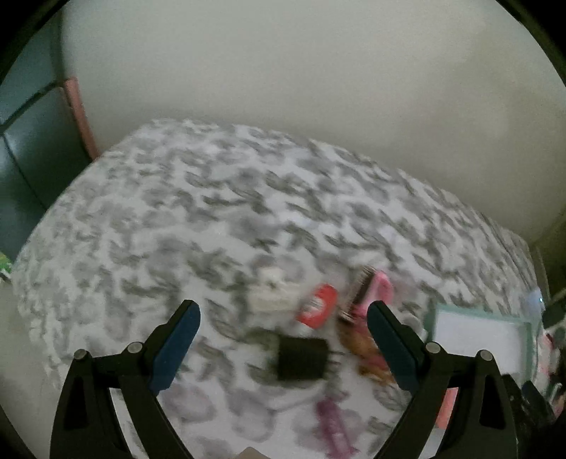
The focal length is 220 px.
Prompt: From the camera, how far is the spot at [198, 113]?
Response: approx. 53.6 cm

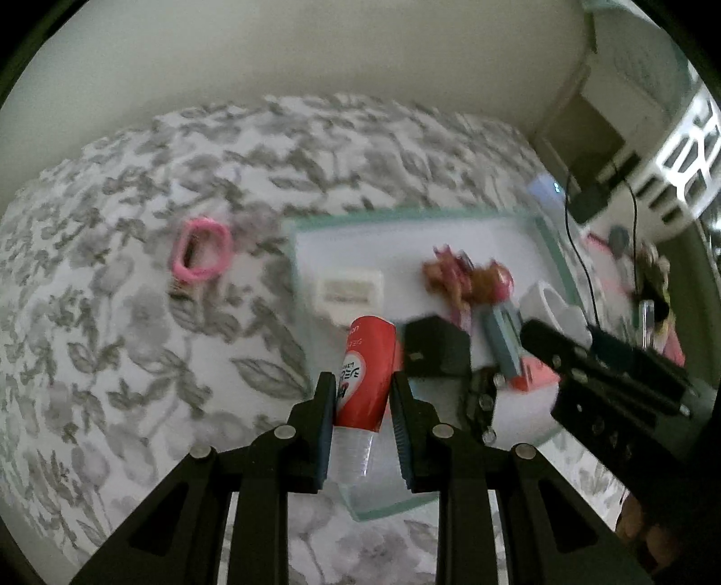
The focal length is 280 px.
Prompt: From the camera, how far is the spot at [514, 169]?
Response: approx. 35.4 cm

